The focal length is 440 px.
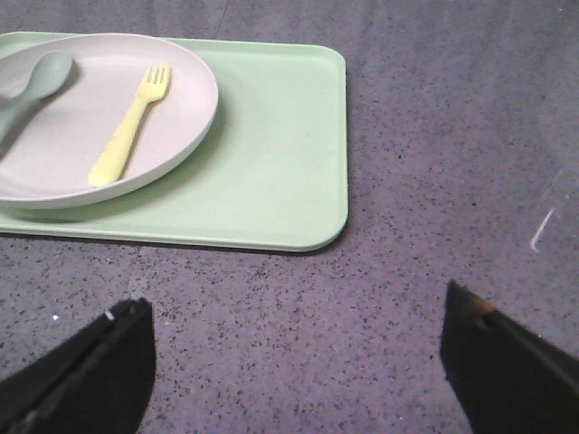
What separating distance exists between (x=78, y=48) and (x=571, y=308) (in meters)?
0.469

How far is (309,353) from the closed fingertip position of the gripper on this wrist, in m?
0.146

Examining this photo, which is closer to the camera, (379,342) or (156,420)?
(156,420)

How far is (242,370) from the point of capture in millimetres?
246

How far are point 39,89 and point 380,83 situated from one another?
321 millimetres

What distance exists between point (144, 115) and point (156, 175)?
104 millimetres

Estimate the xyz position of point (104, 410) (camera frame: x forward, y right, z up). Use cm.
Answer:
(9.0, -3.7, -4.1)

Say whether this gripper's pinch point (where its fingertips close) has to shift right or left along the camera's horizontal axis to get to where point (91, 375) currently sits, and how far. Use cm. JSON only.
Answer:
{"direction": "left", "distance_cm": 4.0}

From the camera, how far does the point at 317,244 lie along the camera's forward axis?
29.0 cm

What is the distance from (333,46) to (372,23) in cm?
7.3

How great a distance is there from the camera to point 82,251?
11.83 inches

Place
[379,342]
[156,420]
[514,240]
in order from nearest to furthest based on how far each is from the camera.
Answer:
1. [156,420]
2. [379,342]
3. [514,240]

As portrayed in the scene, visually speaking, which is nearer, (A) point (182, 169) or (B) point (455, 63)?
(A) point (182, 169)

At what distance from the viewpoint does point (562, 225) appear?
0.318 metres

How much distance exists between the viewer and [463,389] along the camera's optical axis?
0.104 metres

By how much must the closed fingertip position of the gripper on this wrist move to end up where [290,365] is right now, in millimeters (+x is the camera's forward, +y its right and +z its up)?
(131, -1, -56)

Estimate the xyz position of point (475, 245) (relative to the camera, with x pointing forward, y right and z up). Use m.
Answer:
(0.306, 0.129, -0.027)

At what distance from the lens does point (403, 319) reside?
0.877 feet

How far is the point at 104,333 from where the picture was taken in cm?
9.3

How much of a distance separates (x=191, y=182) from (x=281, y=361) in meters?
0.158

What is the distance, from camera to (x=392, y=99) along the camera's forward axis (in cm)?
42.3

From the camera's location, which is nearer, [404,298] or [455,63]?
[404,298]

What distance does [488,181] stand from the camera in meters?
0.349

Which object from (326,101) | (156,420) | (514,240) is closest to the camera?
(156,420)

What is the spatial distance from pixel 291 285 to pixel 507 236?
156 millimetres

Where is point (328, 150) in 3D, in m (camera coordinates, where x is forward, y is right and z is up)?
(0.370, 0.035, 0.046)

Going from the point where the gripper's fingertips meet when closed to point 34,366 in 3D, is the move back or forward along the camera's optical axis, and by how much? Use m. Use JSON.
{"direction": "back", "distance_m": 0.034}
